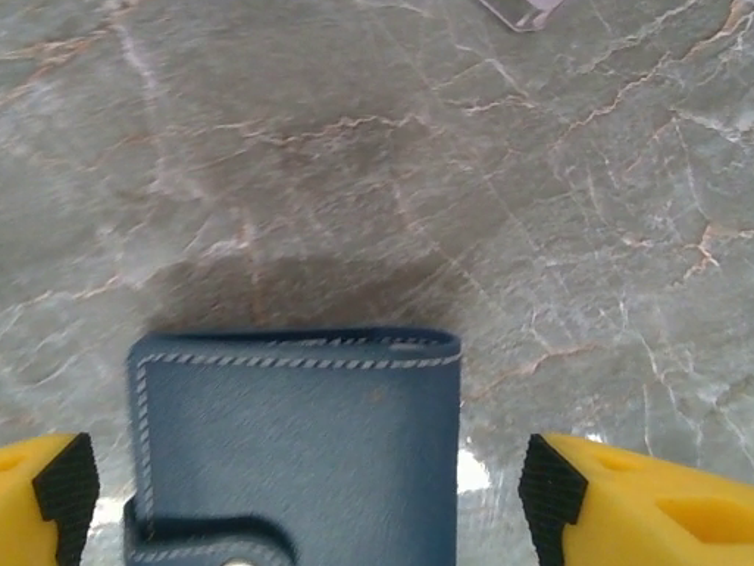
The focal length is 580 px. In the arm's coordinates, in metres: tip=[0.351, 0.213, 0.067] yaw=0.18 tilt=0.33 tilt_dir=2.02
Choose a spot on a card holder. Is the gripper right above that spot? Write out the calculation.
Card holder: pixel (294, 440)
Where the gripper would land: (319, 390)
Offset right in the image ≈ -0.005 m
Offset up in the image ≈ -0.012 m
Image right, in the arm's axes = (cos(yaw), sin(yaw)) = (cos(0.18), sin(0.18)) = (0.984, 0.179)
Image up, in the arm's axes = (-sin(yaw), cos(yaw)) = (-0.179, 0.984)
Move = offset right × image right + offset up × image up = -0.005 × (0.984, 0.179) + (-0.012) × (-0.179, 0.984) = (-0.003, -0.013) m
Target = tip + move = (0.351, 0.213) + (-0.003, -0.013) = (0.348, 0.200) m
Length of the move = √((-0.003)² + (-0.013)²) = 0.013 m
Lined up (within 0.02 m)? 0.013 < 0.02, so yes
